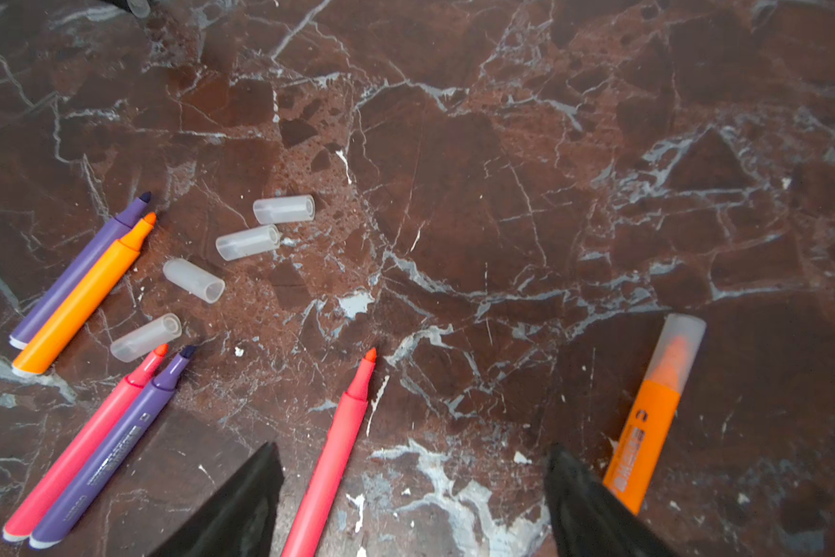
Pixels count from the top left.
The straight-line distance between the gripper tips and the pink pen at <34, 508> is 23.8 centimetres.
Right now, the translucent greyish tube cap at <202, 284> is 17.3 centimetres from the gripper tips.
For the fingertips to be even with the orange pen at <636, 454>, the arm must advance 3.4 centimetres.
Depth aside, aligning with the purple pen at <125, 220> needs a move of 19.4 centimetres left and 1.8 centimetres up.
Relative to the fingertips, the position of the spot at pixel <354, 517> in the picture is lower.
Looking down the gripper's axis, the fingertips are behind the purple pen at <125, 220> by 15.7 centimetres.
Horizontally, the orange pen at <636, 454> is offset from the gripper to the right.
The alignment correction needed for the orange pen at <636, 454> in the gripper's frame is 10.7 centimetres right and 4.8 centimetres down.
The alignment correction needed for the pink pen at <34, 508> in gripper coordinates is 20.9 centimetres left and 10.4 centimetres down.
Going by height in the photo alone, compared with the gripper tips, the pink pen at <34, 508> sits lower.
